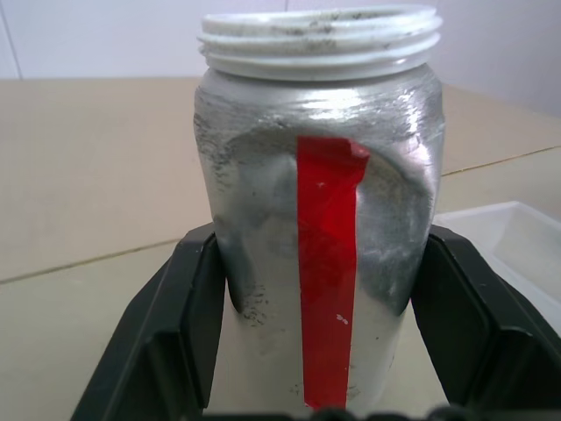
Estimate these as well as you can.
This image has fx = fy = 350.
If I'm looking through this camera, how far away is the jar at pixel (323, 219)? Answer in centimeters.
It's about 6.3 cm away.

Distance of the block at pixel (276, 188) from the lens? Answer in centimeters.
The camera can't see the block from here.

